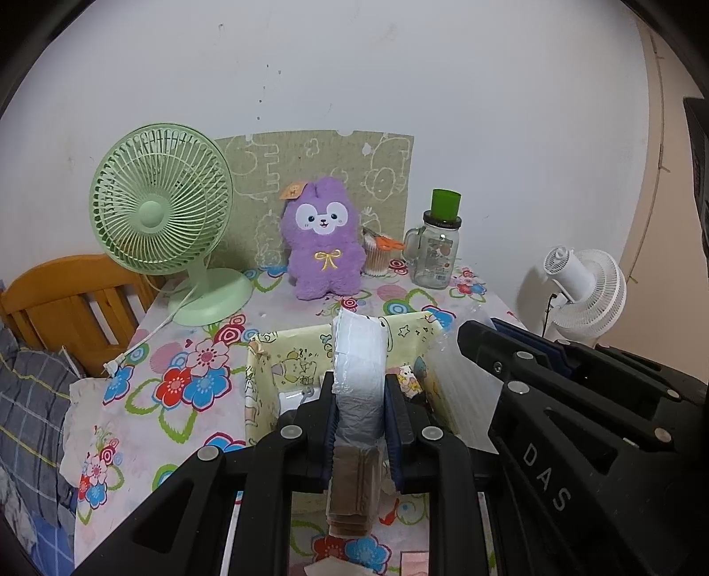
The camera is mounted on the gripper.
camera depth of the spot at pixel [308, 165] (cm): 46.2
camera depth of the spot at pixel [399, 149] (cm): 47.4
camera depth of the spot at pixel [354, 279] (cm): 47.7
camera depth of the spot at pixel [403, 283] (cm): 53.0
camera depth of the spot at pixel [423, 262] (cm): 49.0
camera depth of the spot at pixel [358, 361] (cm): 10.4
